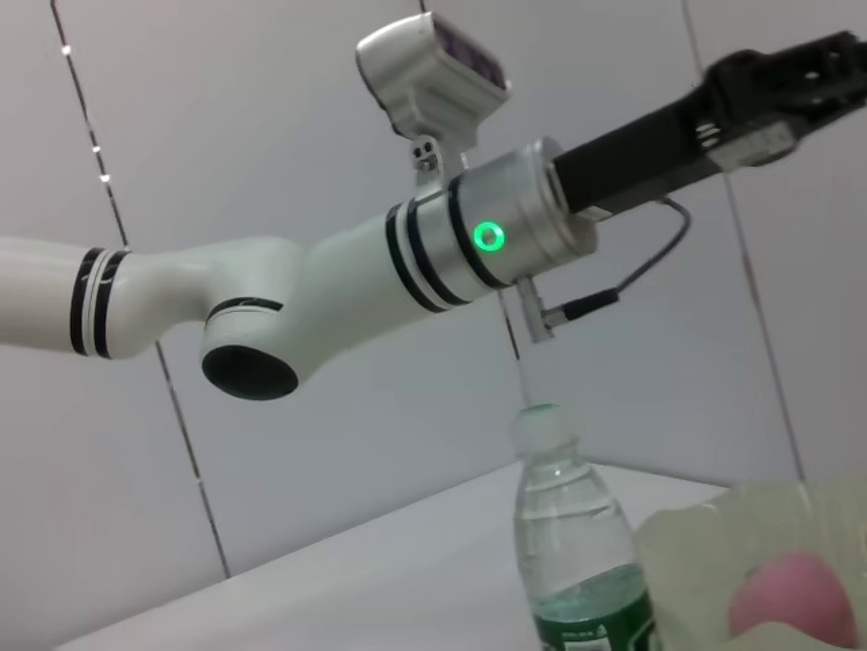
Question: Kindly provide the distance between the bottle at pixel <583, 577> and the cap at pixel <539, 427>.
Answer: Straight line: 0.072 m.

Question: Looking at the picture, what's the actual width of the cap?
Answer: 0.031 m or so.

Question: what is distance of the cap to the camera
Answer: Looks like 0.393 m.

